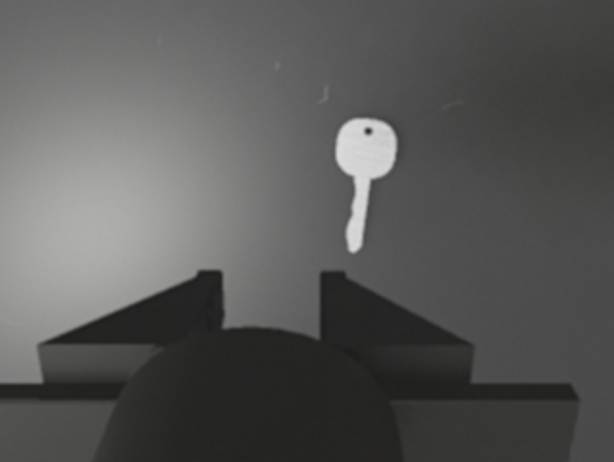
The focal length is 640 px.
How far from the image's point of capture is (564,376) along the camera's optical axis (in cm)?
28.5

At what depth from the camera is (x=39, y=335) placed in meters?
0.323

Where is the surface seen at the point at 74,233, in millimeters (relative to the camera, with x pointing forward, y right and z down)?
(305, -109, 1)

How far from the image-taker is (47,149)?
29.5 cm

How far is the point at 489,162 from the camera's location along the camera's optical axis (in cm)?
26.4

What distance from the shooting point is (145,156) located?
0.945 feet

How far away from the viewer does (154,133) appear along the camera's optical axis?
0.284 m

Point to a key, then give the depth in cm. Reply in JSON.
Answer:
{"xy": [364, 164], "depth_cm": 27.0}

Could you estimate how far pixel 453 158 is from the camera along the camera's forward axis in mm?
266

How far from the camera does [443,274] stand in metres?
0.281
